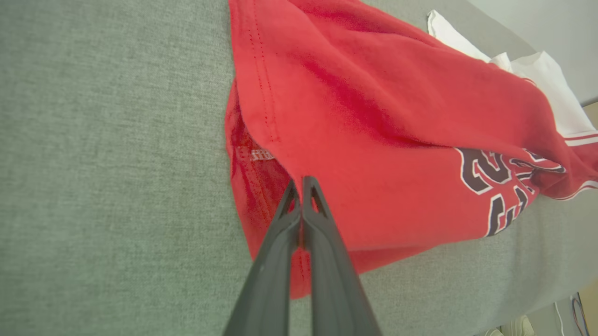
Quick one: depth of the spot at pixel (x=481, y=150)?
19.0 centimetres.
Is the spot at pixel (x=219, y=295) at a shallower depth than the spot at pixel (x=229, y=24)? Write 1 for yes and 0 for no.
1
Give me the direct distance from the spot at pixel (x=481, y=150) to the spot at pixel (x=236, y=33).
21.5 centimetres.
Which lies at a shorter distance from the camera: the spot at pixel (x=520, y=234) or the spot at pixel (x=424, y=286)?
The spot at pixel (x=424, y=286).
How much distance separates the camera from the spot at pixel (x=264, y=54)?
14.3 centimetres.
